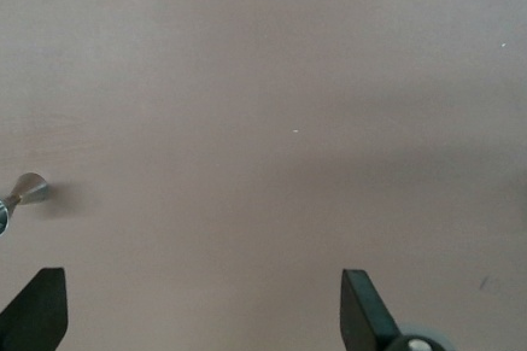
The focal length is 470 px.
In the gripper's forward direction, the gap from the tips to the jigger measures 0.334 m.
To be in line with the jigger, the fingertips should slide 0.241 m to the left.
